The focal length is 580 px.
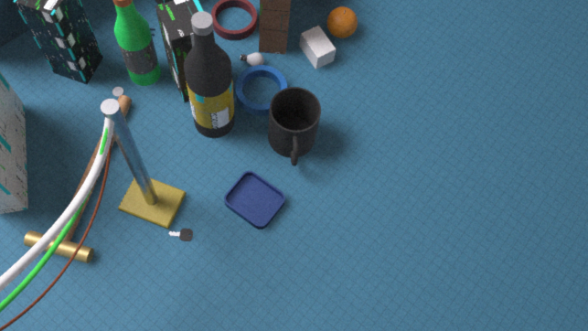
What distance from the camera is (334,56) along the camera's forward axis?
1149 millimetres

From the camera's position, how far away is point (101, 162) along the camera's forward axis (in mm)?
735

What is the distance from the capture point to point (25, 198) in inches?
39.14

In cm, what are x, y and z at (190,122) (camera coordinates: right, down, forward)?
(-19.4, -8.0, 108.9)

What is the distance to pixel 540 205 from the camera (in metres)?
1.069

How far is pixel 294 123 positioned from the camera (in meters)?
1.099

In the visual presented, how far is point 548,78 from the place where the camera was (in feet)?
3.883

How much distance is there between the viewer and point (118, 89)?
3.628ft

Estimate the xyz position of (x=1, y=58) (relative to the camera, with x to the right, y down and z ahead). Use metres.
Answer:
(-0.567, -0.207, 1.118)

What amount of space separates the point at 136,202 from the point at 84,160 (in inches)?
5.31

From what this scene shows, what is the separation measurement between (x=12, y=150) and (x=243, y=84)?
42.7cm

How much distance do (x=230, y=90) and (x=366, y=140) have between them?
284 millimetres

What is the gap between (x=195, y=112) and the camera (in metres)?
1.015

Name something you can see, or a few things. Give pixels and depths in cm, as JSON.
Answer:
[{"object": "bulb", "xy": [252, 58], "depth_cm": 112.4}, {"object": "mug", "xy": [294, 117], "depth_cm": 110.4}]
